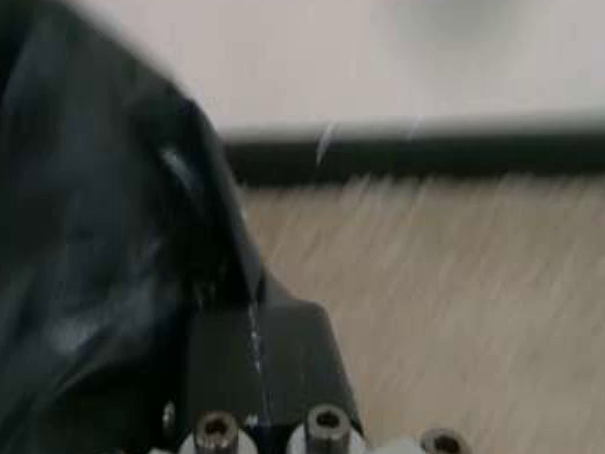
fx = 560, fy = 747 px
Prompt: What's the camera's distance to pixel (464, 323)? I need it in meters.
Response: About 0.469 metres.

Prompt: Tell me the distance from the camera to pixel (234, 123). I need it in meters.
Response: About 0.563 metres.

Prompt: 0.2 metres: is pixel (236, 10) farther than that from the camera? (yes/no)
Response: Yes.

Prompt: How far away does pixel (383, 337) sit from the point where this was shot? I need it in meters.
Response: About 0.467 metres.

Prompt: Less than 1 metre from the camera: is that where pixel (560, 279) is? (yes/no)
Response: Yes.

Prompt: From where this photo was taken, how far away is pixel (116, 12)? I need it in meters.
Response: About 0.476 metres.

